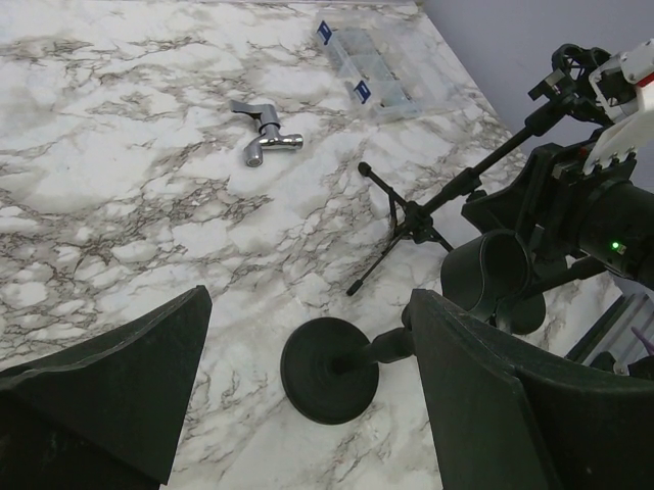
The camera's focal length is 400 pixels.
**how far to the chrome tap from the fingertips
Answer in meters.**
0.408 m

